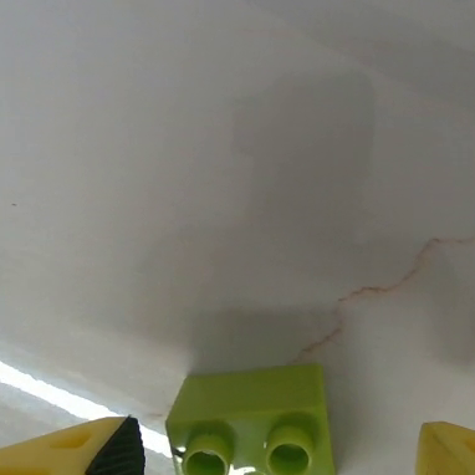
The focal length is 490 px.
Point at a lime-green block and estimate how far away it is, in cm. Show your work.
Location: (250, 440)
Opposite edges: (176, 469), (330, 452)
Apparent span = √((330 - 176)² + (469 - 452)²) = 155 px
True span ≈ 3.1 cm
Depth = focal length × true span / apparent span = 490 × 3.1 / 155 = 9.8 cm
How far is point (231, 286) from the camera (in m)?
0.108
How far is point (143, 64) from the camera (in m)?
0.097
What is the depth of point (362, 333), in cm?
10.9
